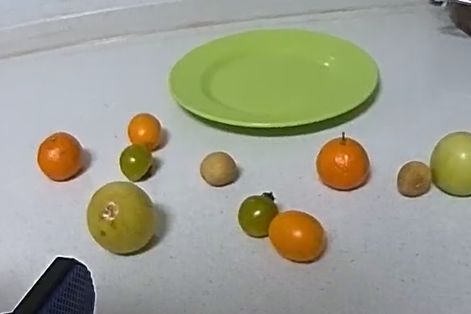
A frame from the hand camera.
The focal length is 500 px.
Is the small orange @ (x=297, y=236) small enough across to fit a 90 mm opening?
yes

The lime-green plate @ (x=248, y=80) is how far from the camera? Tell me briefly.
535 mm.

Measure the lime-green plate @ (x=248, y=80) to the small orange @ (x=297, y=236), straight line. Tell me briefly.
About 258 mm.

